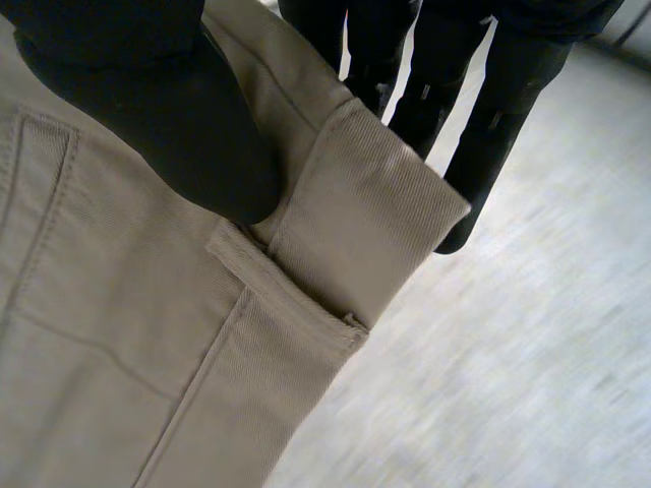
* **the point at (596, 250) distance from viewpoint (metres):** 0.743
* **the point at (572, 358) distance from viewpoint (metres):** 0.607
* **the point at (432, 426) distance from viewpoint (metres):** 0.522
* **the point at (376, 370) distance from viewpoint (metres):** 0.556
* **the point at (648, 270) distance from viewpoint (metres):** 0.730
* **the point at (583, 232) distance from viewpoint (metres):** 0.768
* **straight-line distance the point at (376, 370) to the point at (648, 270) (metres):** 0.566
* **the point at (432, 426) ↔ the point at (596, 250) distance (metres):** 0.485
